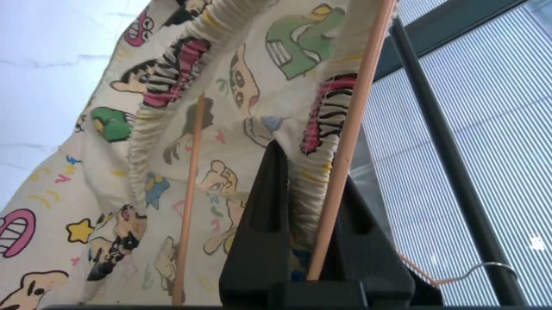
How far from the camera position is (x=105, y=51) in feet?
4.218

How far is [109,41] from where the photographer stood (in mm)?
1320
